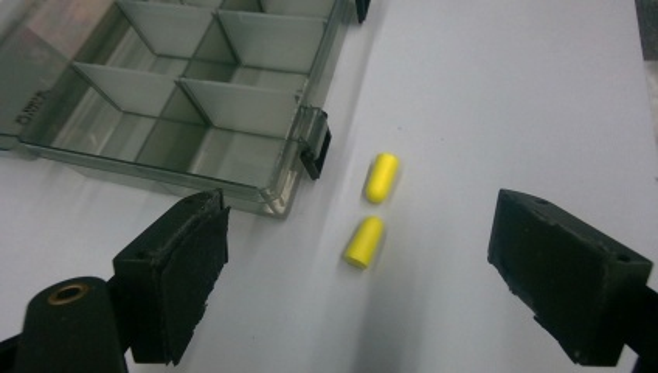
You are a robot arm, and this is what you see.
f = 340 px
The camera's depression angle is 66°.
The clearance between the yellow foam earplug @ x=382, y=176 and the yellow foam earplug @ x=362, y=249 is 0.4 in.
